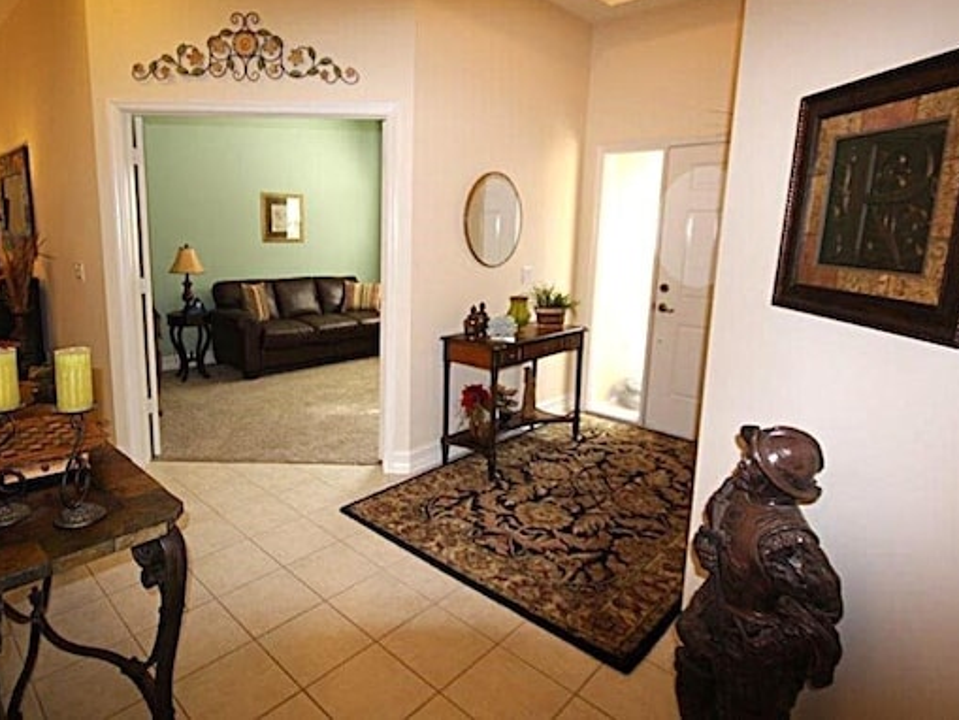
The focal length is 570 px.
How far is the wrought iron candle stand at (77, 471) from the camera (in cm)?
137.1
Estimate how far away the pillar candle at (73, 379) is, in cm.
132.7
